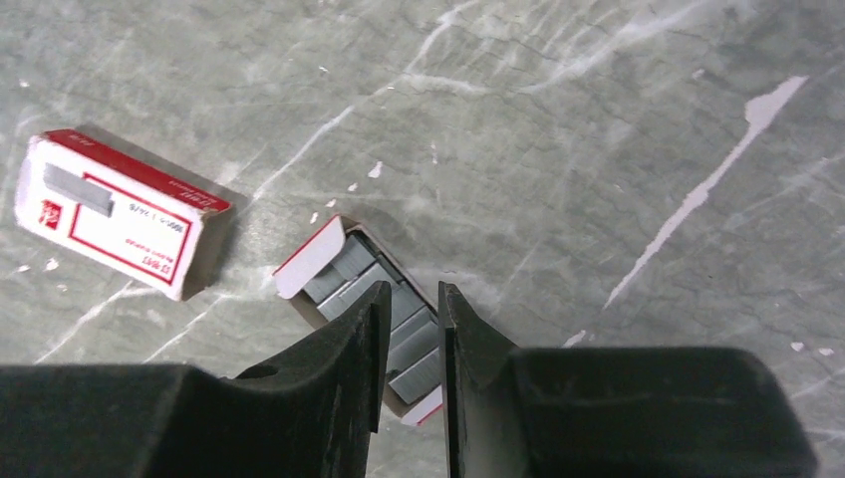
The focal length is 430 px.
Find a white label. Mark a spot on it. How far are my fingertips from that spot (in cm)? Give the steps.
Where the fingertips would meet: pixel (413, 291), depth ≈ 14.9 cm
White label: pixel (139, 236), depth ≈ 15.6 cm
Forward = object depth - fingertip depth = 15.6 - 14.9 = 0.7 cm
Right of the fingertips ≈ -10.0 cm
Down from the fingertips ≈ -1.9 cm
Straight-line distance = sqrt(forward^2 + right^2 + down^2) = sqrt(0.7^2 + (-10.0)^2 + (-1.9)^2) = 10.2 cm
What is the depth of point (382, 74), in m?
0.152
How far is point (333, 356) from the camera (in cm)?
8.2
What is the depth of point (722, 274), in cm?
16.0
